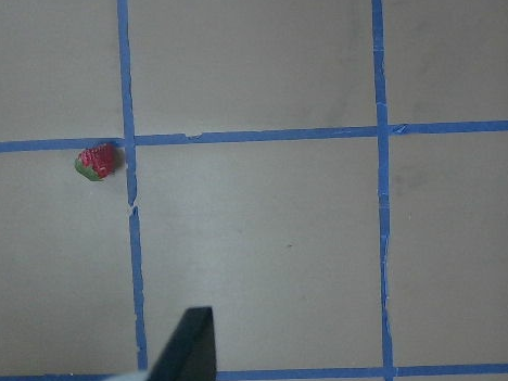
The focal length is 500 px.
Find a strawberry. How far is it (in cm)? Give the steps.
Location: (97, 161)
Edges: (76, 169), (115, 158)
Apparent size = sqrt((115 - 76)**2 + (169 - 158)**2) = 41 px
Real size ~ 3.5 cm
Depth = focal length * real size / apparent size = 500 * 3.5 / 41 = 42.7 cm
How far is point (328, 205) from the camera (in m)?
0.486
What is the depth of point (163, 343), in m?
0.497
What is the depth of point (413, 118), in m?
0.480
